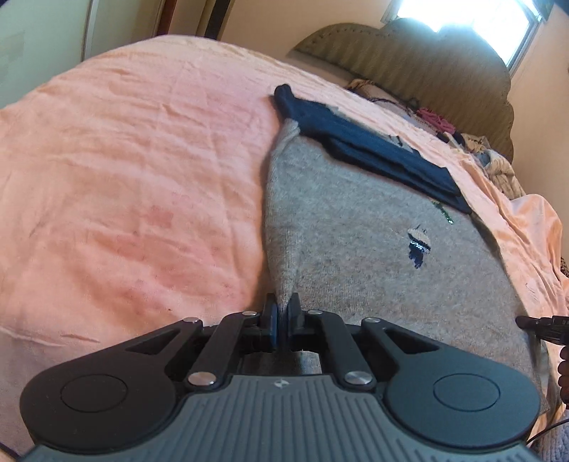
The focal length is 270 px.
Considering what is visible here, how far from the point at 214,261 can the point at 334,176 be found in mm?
177

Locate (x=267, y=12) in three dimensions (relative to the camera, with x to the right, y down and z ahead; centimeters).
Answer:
(-6.5, -116.5, 101.3)

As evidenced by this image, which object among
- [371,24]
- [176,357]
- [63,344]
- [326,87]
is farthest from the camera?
[371,24]

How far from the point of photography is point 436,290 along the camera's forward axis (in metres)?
0.22

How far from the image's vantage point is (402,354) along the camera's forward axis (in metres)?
0.07

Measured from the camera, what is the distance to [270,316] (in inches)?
4.33

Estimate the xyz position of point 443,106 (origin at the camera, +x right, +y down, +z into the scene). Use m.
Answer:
(1.089, -0.871, 1.376)

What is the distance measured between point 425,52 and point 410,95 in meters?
0.31

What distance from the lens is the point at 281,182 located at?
23.5 centimetres

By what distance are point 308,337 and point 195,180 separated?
0.15 m

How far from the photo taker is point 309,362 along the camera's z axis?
0.13m

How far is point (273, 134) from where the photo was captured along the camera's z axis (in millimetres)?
301

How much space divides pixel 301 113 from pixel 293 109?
13mm

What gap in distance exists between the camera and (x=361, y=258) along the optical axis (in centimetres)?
21.2

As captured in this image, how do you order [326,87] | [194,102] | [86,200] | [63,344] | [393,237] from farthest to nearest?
1. [326,87]
2. [194,102]
3. [393,237]
4. [86,200]
5. [63,344]

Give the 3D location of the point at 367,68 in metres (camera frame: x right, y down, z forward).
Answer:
(0.498, -0.966, 1.243)

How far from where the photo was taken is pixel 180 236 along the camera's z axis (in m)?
0.16

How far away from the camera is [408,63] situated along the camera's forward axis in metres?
1.19

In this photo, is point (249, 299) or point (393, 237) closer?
point (249, 299)

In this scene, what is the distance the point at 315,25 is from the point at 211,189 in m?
1.42

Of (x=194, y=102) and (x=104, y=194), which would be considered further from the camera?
(x=194, y=102)

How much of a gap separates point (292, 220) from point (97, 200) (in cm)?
14.7

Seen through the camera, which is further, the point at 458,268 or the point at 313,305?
the point at 458,268
